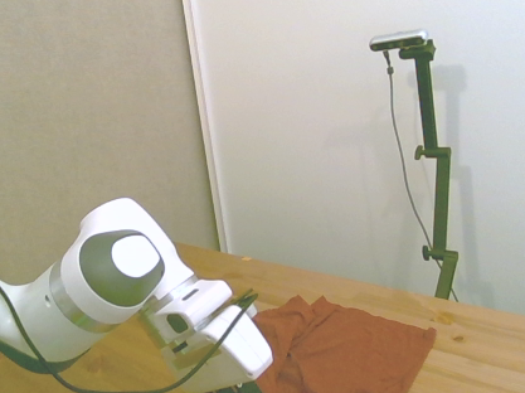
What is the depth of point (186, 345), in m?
0.561
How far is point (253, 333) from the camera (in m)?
0.517
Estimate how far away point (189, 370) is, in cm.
60.8
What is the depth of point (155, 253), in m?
0.530
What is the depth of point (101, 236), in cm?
49.8
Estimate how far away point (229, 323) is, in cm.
51.4
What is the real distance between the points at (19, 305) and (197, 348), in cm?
19.8
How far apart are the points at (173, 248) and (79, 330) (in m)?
0.144
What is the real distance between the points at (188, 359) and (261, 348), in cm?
13.2
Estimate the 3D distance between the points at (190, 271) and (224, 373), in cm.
12.1
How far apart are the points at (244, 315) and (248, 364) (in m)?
0.050
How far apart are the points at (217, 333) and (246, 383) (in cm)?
9.2
